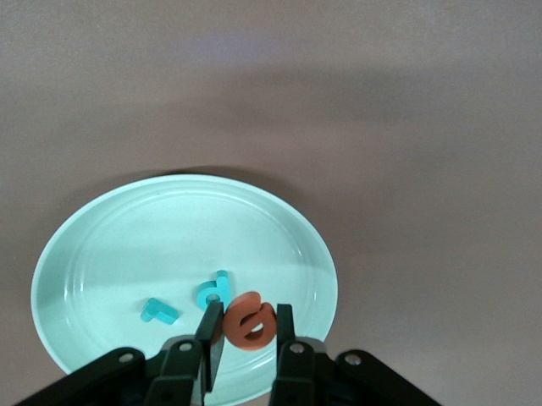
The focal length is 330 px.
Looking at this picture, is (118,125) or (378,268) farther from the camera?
(378,268)

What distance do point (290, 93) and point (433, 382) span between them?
31.8 centimetres

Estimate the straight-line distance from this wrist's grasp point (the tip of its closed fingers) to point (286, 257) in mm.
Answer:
80

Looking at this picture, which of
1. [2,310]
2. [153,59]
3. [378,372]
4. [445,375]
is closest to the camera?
[378,372]

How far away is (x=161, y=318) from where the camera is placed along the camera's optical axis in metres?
0.236

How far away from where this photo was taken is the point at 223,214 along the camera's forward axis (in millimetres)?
217

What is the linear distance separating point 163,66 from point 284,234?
0.423 feet

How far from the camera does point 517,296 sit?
11.64 inches

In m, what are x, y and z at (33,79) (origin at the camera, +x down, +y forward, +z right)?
(-0.068, 0.177, -0.131)

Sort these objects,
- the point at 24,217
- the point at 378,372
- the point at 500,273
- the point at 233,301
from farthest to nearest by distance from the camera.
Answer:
the point at 500,273, the point at 24,217, the point at 233,301, the point at 378,372

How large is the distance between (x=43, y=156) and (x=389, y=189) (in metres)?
0.224

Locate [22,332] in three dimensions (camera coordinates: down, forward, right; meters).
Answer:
(0.095, 0.239, -0.184)

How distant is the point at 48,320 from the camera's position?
8.17 inches

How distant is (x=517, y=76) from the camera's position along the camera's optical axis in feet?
0.704

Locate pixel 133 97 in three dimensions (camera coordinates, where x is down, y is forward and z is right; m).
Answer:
(-0.061, 0.187, -0.080)

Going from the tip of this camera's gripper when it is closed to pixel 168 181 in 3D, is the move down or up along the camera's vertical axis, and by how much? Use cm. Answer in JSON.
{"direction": "up", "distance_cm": 7.3}

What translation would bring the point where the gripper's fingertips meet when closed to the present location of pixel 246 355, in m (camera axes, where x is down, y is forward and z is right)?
(0.064, 0.103, -0.011)

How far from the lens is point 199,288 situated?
0.784 ft

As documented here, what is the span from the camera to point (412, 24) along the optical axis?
0.193 m

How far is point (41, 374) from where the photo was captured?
0.839 ft

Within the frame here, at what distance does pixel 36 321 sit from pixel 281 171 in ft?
0.591

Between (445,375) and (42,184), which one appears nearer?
(42,184)

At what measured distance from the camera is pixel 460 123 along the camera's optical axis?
0.729 ft

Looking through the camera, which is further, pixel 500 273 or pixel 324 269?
pixel 500 273

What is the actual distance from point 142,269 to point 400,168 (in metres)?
0.193

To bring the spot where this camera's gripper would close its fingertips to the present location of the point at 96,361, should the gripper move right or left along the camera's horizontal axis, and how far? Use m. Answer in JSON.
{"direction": "left", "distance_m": 0.048}

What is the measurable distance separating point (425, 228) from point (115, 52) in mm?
240
